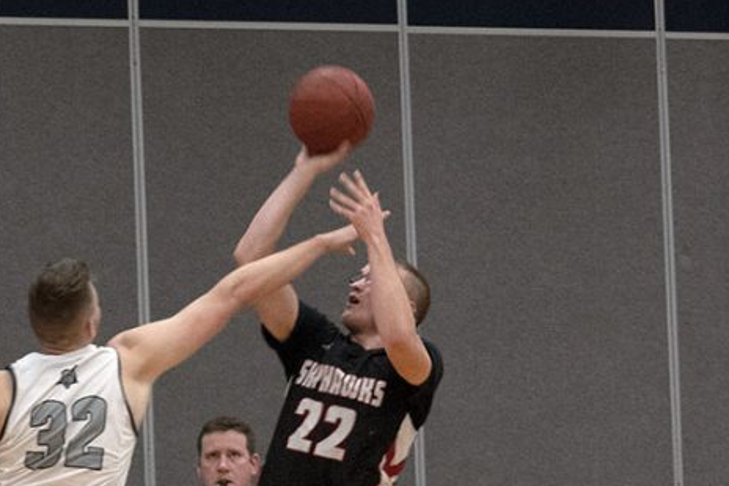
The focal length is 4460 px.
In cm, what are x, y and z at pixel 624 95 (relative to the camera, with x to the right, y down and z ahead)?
(142, -80, 2438)

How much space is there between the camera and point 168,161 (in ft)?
74.7

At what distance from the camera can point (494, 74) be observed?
2400 cm

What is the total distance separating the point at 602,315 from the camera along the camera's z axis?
24165 mm

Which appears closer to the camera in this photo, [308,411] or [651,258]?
[308,411]

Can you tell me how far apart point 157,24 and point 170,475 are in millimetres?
2356

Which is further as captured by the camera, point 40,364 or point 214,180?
point 214,180

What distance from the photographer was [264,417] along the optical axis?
22763 mm

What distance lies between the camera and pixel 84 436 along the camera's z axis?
48.3 feet

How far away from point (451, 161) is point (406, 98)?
16.6 inches

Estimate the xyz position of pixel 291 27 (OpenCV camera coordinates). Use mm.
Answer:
(-383, -1128, 23399)

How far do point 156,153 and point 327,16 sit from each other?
136cm

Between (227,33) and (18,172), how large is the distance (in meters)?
1.57

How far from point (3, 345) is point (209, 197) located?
1525mm

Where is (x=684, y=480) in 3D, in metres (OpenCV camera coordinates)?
(1.73, 1.28, 24.18)

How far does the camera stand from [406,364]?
14301 millimetres

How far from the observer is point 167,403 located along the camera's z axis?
2249 centimetres

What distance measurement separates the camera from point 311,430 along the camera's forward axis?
14468 millimetres

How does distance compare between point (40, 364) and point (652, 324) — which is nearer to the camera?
point (40, 364)

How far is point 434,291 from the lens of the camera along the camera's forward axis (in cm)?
2361

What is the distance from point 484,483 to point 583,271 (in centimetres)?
141
